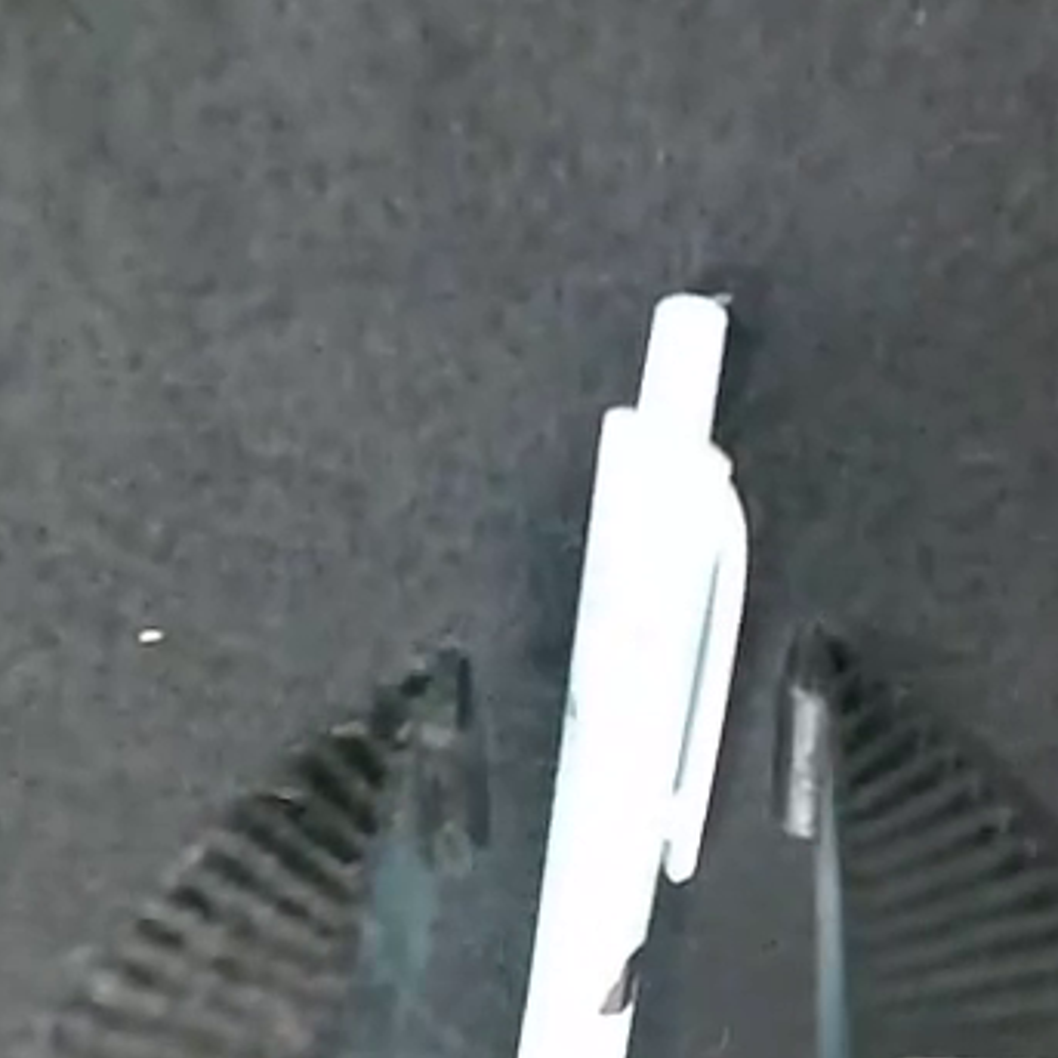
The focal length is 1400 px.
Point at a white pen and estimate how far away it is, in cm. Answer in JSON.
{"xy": [640, 680], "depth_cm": 12.6}
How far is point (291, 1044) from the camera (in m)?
0.086
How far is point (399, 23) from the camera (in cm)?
10.6
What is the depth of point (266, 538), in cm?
12.7
